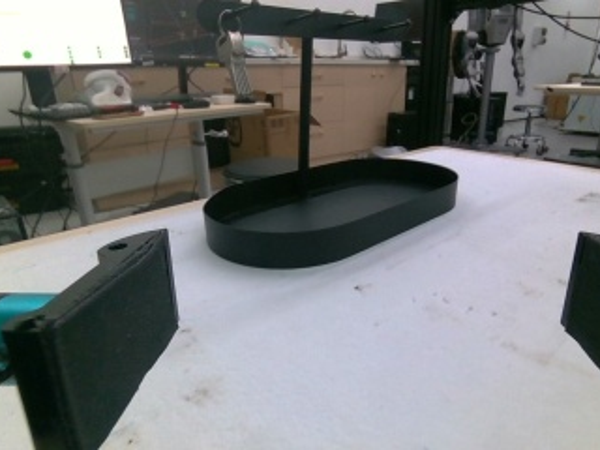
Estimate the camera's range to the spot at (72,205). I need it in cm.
238.4 cm
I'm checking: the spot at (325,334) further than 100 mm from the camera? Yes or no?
Yes
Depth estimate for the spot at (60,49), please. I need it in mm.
1516 mm
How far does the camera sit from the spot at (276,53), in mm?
2777 mm
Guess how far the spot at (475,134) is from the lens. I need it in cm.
369.6 cm
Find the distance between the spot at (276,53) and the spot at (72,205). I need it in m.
1.593 m
